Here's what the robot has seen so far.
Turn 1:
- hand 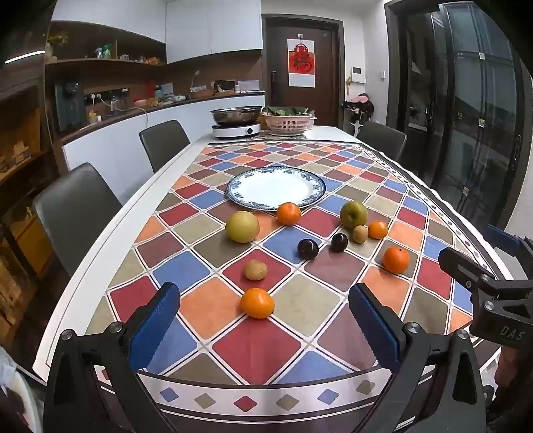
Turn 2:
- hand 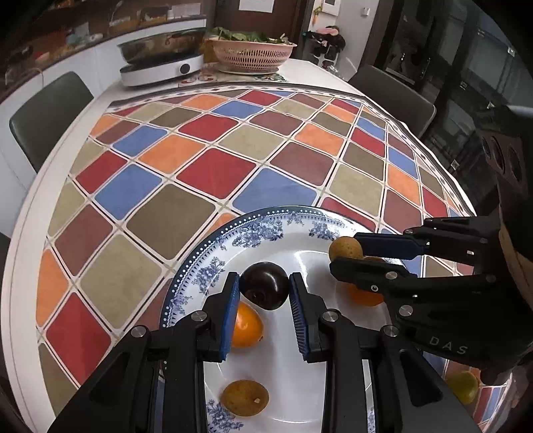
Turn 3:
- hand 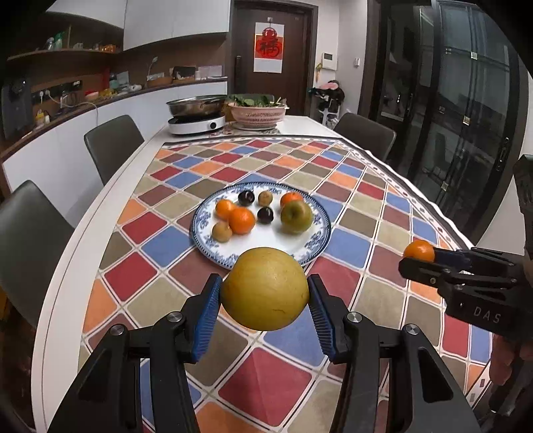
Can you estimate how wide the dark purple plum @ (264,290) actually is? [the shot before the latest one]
A gripper closing on the dark purple plum @ (264,290) needs an opening of about 1.1 in.
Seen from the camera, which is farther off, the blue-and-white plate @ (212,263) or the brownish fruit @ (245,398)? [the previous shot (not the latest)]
Of the blue-and-white plate @ (212,263) and the brownish fruit @ (245,398), the more remote from the camera is the blue-and-white plate.
